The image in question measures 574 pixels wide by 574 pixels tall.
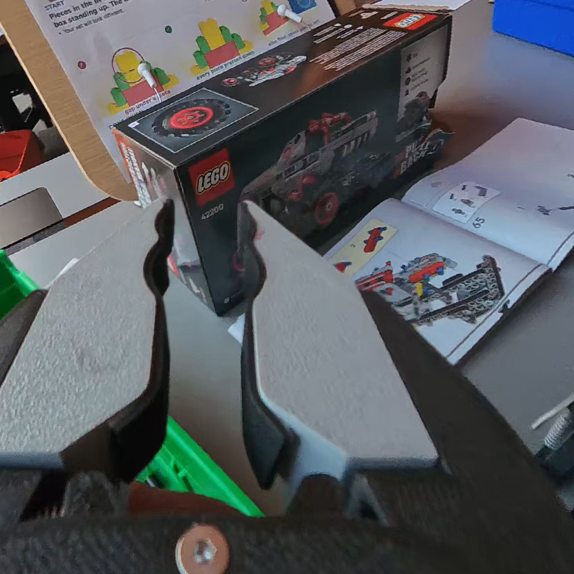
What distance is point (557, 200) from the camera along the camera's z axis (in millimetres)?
405

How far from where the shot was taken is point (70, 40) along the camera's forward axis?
31.5 cm

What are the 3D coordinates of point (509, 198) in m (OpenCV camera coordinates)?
(0.179, -0.078, 0.404)

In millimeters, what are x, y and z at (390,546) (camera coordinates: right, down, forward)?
(11, 29, 57)

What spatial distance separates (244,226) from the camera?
124mm

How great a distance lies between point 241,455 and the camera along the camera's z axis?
0.28m

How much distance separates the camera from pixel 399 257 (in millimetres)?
365

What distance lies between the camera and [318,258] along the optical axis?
0.11m

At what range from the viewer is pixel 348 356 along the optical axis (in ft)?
0.28

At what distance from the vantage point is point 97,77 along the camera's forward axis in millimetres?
331

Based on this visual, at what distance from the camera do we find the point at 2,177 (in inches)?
58.55

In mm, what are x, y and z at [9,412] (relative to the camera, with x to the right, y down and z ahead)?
(-44, 19, 65)
